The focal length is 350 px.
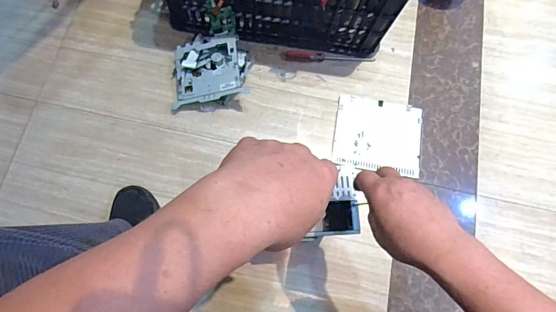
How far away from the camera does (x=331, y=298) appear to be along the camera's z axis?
685 millimetres

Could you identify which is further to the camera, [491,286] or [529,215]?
[529,215]

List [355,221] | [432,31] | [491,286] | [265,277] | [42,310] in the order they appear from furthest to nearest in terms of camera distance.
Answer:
[432,31], [265,277], [355,221], [491,286], [42,310]

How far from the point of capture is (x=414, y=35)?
851 millimetres

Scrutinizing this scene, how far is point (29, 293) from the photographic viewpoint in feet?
0.56

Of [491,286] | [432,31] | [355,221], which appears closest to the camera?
[491,286]

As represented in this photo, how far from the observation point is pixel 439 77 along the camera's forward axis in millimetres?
829

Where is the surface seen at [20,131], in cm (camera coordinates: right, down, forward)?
(-58.2, -5.4, 74.3)

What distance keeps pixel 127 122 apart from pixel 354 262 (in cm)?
55.7

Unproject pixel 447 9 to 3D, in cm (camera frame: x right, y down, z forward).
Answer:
(41.1, -36.1, 89.5)

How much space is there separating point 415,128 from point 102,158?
679mm

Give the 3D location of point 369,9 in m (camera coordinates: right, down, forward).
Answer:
(0.172, -0.279, 0.680)

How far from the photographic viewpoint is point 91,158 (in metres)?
0.73

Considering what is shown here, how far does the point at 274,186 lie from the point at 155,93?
0.64 meters

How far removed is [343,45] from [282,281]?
20.56 inches

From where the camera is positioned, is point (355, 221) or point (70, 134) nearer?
point (355, 221)

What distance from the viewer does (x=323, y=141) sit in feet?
2.50

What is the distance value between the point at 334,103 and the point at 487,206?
36.6 cm

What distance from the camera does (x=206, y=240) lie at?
192 mm

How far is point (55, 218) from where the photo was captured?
69.1 centimetres

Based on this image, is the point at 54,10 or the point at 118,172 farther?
the point at 54,10

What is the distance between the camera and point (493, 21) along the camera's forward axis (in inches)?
34.46

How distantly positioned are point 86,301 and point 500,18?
101.9cm
